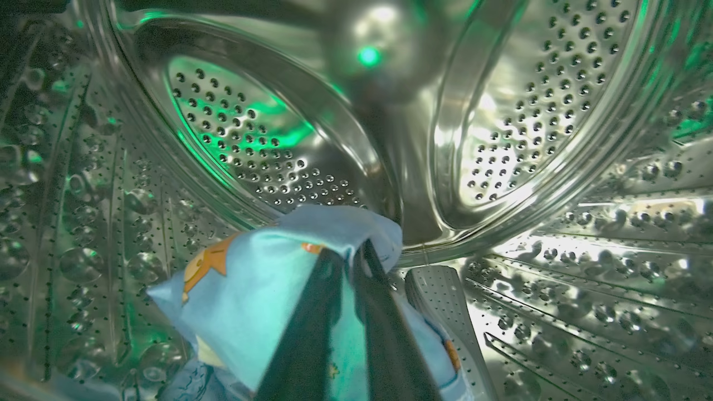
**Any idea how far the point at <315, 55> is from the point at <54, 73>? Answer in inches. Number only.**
7.4

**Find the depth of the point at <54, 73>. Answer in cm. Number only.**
18.2

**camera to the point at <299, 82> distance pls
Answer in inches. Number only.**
9.1

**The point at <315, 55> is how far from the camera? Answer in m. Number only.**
0.216

